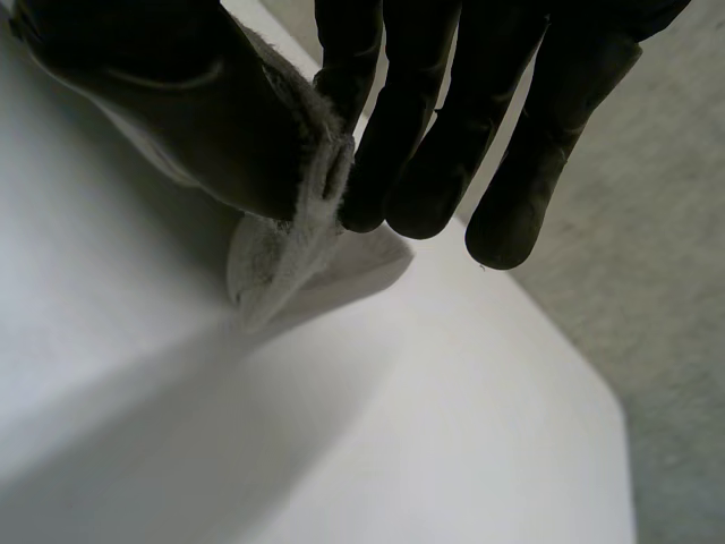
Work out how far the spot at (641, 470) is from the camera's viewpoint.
About 25.3 inches.

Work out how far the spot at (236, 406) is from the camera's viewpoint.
About 9.6 inches.

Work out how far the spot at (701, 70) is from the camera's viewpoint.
About 20.0 inches.

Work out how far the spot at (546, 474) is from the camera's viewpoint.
About 15.8 inches.

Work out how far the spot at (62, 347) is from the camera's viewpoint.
About 8.1 inches.

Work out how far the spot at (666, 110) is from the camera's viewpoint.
About 20.9 inches.

